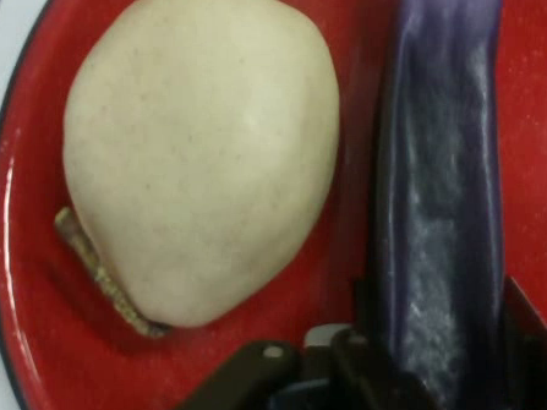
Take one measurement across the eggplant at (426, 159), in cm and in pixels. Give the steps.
Actual size ≈ 2.9 cm
Edges: (377, 160), (497, 159)
Size in the image = sqrt((497 - 377)^2 + (160 - 159)^2) = 120 px
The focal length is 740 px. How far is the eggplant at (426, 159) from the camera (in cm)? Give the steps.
Depth = focal length * actual size / size in the image = 740 * 2.9 / 120 = 17.9 cm
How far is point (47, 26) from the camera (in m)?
0.217
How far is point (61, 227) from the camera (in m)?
0.182
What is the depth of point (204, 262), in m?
0.182
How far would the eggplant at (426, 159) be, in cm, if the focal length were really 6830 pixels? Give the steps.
Depth = focal length * actual size / size in the image = 6830 * 2.9 / 120 = 165.1 cm
